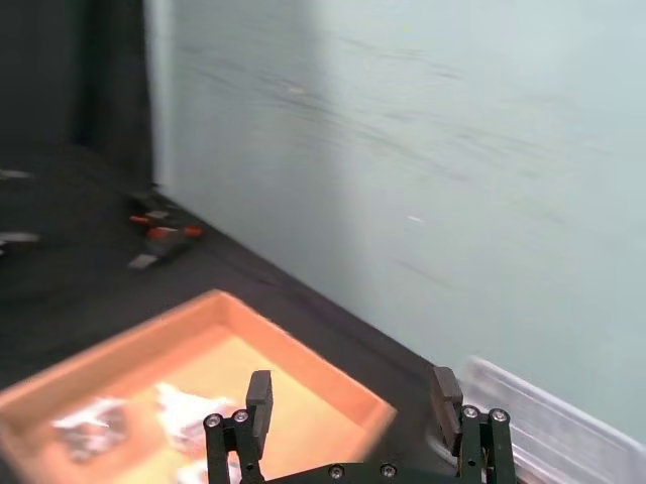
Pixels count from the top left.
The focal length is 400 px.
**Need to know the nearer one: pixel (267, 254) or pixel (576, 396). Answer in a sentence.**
Between pixel (267, 254) and pixel (576, 396), the one that comes first in depth is pixel (576, 396).

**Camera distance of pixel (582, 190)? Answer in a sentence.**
From the viewpoint of this photo, pixel (582, 190) is 21.4 inches away.

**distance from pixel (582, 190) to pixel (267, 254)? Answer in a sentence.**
The real-world distance between pixel (582, 190) and pixel (267, 254) is approximately 25.7 inches.

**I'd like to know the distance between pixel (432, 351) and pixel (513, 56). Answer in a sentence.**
Measured in 3D, the distance from pixel (432, 351) to pixel (513, 56) is 20.4 inches.

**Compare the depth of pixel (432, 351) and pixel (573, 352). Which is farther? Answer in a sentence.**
Comparing pixel (432, 351) with pixel (573, 352), the object at greater depth is pixel (432, 351).

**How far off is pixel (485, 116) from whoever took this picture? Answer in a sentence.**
Pixel (485, 116) has a depth from the camera of 23.4 inches.

